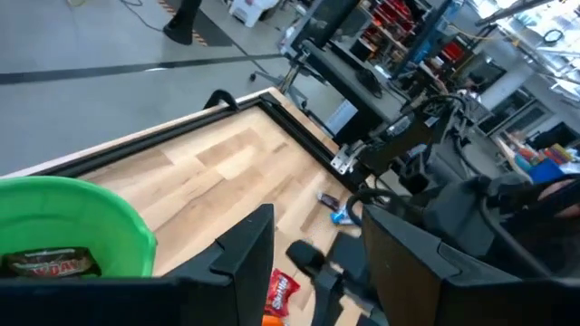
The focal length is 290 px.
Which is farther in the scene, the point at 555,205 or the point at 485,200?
the point at 555,205

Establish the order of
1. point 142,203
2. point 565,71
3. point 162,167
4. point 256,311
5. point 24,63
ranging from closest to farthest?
point 256,311 → point 142,203 → point 162,167 → point 24,63 → point 565,71

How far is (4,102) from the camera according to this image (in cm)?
133.6

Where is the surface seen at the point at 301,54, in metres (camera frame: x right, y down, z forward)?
(0.036, -0.454, 1.197)

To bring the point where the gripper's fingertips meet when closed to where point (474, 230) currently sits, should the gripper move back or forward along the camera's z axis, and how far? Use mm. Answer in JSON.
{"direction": "forward", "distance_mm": 149}

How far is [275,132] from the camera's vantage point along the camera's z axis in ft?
2.757

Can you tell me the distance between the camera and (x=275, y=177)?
709 mm

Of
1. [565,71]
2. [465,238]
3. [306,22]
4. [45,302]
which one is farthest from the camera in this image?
[565,71]

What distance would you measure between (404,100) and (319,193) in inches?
35.96

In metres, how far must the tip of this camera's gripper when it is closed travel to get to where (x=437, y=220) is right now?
0.186

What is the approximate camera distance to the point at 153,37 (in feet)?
7.943

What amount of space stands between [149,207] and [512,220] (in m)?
0.826

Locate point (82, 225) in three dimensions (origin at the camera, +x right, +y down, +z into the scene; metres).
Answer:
(-0.226, 0.065, 0.313)

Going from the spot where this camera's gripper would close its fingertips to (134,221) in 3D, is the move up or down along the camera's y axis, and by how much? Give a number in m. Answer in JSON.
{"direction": "down", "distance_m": 0.038}

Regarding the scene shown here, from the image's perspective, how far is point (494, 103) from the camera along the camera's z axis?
4.514 meters

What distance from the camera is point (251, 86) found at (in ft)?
9.257

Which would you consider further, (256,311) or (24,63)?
(24,63)

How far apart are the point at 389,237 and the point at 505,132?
18.191 feet

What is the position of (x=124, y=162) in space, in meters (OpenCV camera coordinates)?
(-0.285, -0.006, 0.495)

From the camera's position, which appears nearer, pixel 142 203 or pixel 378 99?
pixel 142 203

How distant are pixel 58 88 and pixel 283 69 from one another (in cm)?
244.7

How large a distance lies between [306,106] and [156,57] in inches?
57.95

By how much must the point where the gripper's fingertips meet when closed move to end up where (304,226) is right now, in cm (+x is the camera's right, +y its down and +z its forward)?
(1.8, 11.7, 54.6)

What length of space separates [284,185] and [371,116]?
22.13 inches

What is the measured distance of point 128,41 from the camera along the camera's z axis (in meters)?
2.189

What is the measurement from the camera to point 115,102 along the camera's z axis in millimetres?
1718

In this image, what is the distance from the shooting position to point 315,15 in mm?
2299
